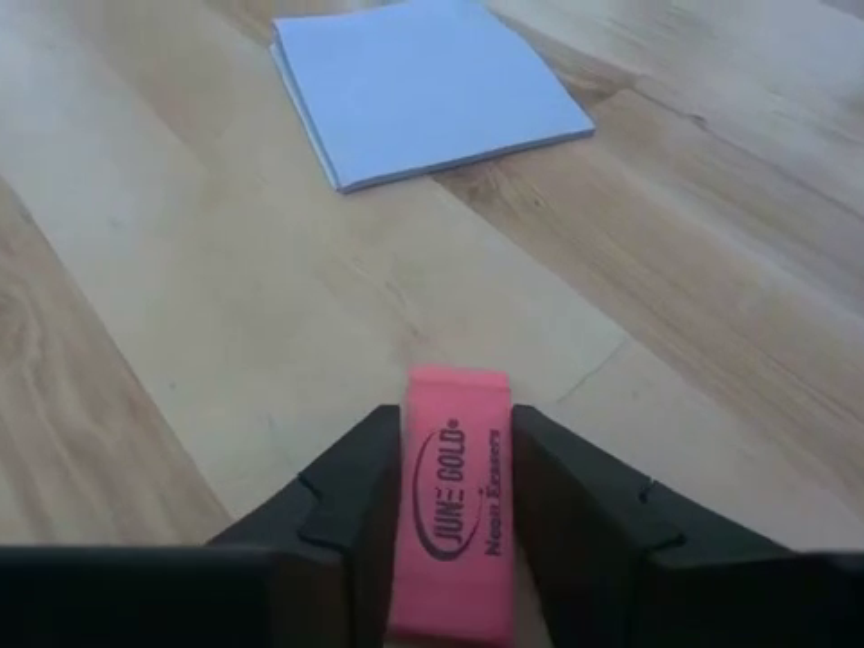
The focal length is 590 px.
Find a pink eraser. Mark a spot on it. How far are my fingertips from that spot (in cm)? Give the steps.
Where the fingertips would meet: pixel (456, 426), depth ≈ 10.9 cm
Pink eraser: pixel (452, 603), depth ≈ 8.4 cm
Forward = object depth − fingertip depth = 8.4 − 10.9 = -2.5 cm
Right of the fingertips ≈ -0.3 cm
Down from the fingertips ≈ 2.2 cm
Distance = √(forward² + right² + down²) = √((-2.5)² + (-0.3)² + 2.2²) = 3.3 cm
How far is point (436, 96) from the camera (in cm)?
16.1
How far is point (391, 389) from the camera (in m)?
0.113
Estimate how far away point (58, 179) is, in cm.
14.4
